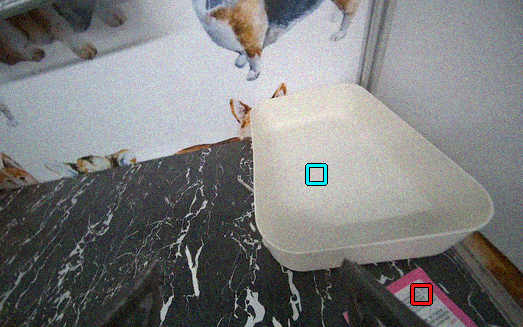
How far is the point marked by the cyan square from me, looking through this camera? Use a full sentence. From where the picture was taken, the point marked by the cyan square is about 34.6 cm away.
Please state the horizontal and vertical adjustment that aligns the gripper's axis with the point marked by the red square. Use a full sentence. Along its own axes, the gripper should go toward the point marked by the red square by 18.2 cm right and 11.8 cm down.
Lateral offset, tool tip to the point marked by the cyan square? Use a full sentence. To line the gripper up with the point marked by the cyan square, it needs to move 11.6 cm right.
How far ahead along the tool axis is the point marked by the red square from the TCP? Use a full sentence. Depth-wise, along the approach, the point marked by the red square lies in front of the fingers by 5.8 cm.
